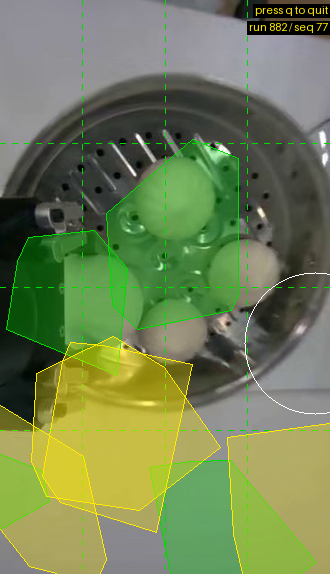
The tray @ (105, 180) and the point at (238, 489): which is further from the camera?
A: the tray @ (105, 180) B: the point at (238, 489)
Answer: B
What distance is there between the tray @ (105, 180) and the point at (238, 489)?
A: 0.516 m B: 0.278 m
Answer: A
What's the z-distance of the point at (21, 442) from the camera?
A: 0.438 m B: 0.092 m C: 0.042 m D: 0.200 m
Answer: A
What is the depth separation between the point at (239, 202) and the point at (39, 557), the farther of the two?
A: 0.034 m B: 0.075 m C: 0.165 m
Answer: C
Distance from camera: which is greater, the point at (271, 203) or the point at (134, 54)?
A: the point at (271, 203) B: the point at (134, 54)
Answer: B
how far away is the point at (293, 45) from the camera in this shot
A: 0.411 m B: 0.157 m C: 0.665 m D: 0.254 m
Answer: A
